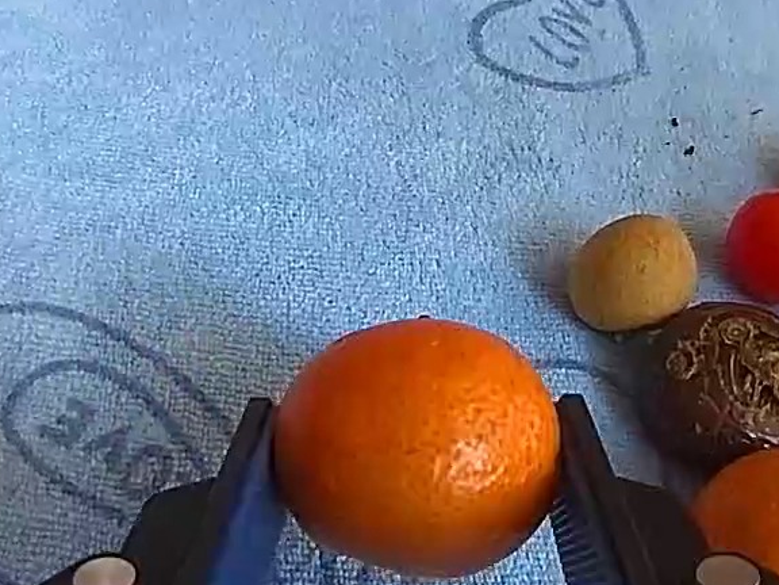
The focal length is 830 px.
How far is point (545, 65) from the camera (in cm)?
24.5
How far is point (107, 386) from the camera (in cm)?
15.0
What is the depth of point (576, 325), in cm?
18.1
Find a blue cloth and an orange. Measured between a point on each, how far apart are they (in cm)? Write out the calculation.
Blue cloth: pixel (81, 103), depth: about 19.9 cm
Orange: pixel (419, 434), depth: about 9.7 cm
Difference in the image plane: about 10.1 cm
Depth difference = 19.9 - 9.7 = 10.2 cm
Total distance = sqrt(difference in the image plane^2 + depth difference^2) = sqrt(10.1^2 + 10.2^2) = 14.4 cm
